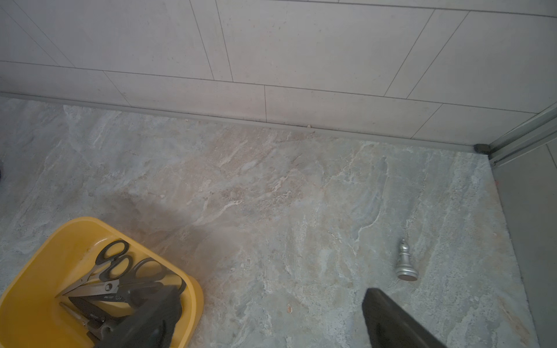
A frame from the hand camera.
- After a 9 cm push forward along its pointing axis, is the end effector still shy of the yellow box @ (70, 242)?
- Yes
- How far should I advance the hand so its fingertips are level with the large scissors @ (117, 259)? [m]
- Approx. 0.179 m.
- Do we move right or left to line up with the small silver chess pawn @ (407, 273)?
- Confirmed: right.
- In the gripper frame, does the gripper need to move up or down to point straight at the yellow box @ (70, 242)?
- In the end effector's frame, pointing straight at the yellow box @ (70, 242) requires the gripper to move down.
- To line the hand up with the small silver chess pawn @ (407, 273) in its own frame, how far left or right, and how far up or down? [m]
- The alignment correction needed for the small silver chess pawn @ (407, 273) in gripper coordinates is 0.196 m to the right and 0.144 m down.
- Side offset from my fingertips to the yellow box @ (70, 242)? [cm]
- For the yellow box @ (70, 242): 32.0 cm to the left.
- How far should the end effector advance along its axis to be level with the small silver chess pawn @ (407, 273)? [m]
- 0.137 m forward.
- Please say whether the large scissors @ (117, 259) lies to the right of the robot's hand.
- No
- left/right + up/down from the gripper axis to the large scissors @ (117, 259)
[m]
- To line the gripper up with the large scissors @ (117, 259) in its own frame, it should move 0.262 m to the left and 0.165 m down.
